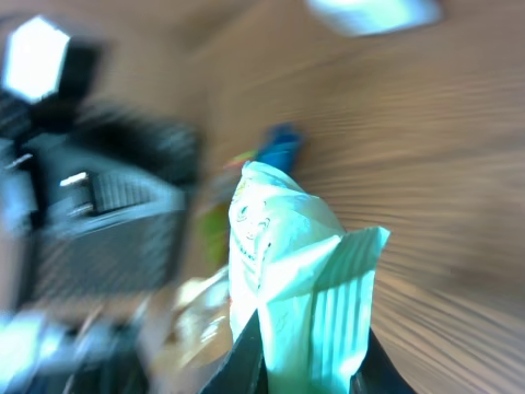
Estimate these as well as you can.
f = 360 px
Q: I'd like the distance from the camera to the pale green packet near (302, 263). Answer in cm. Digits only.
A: 7.4
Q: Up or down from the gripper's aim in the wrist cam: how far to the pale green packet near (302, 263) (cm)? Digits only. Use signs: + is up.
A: +2.8
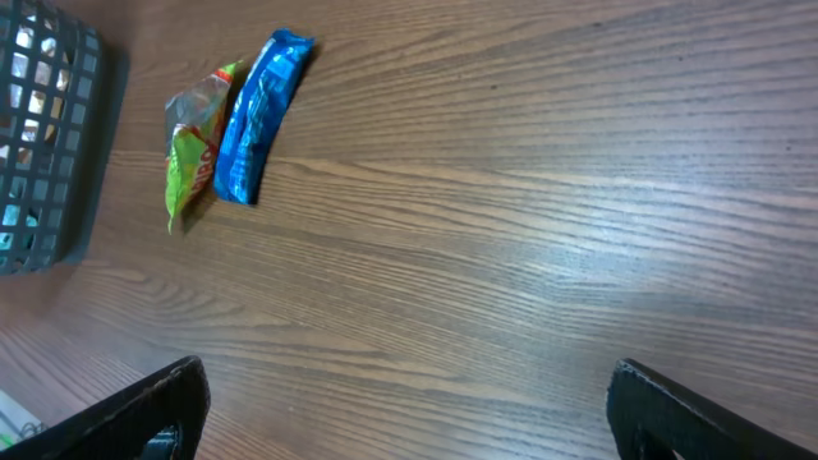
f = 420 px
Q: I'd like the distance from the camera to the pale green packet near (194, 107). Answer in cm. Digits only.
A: 44.6
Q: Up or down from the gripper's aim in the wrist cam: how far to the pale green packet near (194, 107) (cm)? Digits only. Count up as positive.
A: +0.5
